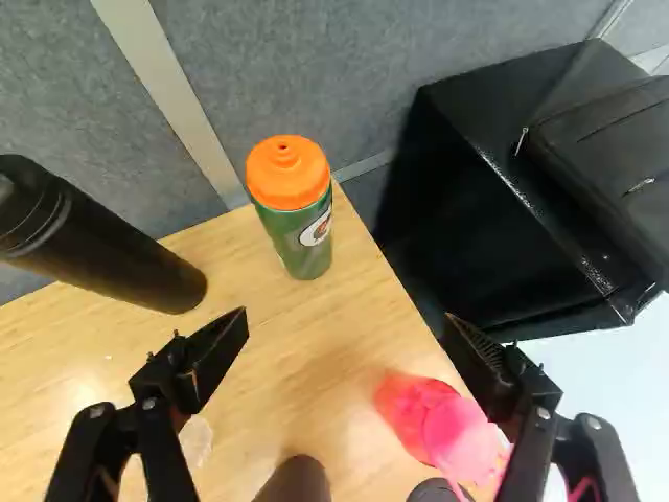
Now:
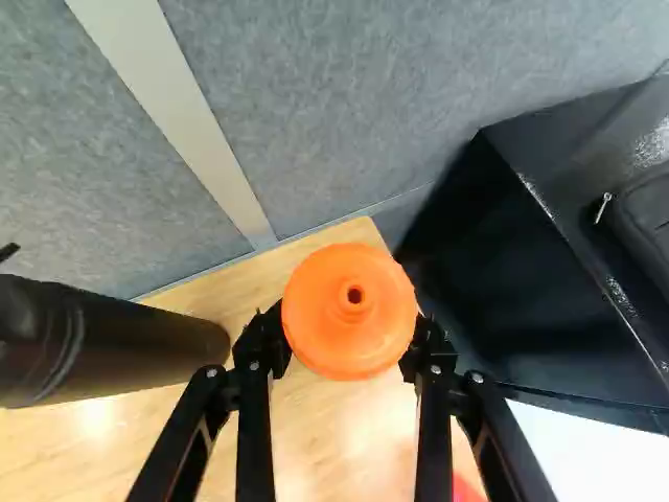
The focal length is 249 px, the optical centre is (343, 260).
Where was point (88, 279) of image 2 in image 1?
hidden
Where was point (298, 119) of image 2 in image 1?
[250, 69]
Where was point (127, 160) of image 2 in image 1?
[108, 100]
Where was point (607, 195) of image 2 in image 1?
[525, 128]
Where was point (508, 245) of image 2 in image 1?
[454, 190]
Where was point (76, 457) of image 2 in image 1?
[63, 391]
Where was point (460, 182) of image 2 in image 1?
[412, 143]
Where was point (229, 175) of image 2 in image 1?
[196, 122]
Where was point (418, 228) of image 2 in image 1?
[388, 200]
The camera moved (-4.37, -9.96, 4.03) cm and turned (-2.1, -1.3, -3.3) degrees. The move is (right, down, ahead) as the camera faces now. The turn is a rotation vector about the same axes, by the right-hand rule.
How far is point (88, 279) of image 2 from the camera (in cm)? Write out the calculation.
Match in image 1: hidden, so can't triangulate
Depth by eye ≈ 30.1 cm
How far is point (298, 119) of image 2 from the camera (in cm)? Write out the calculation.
Match in image 1: (250, 69)
Lens distortion: small
Without the rotation = (250, 69) rotated by (2.1, 1.3, 3.3) degrees = (265, 51)
Disparity in y = 51 - 119 = -68 px
Pixels from centre = 51 - 260 = -209 px
Depth = (focal length × move down - pixels from centre × move ahead) / disparity = (249 × (-9.96) - (-209) × 4.03) / (-68) = (-2480.04 - (-842.27)) / (-68) = -1637.77 / (-68) = 24.1 cm
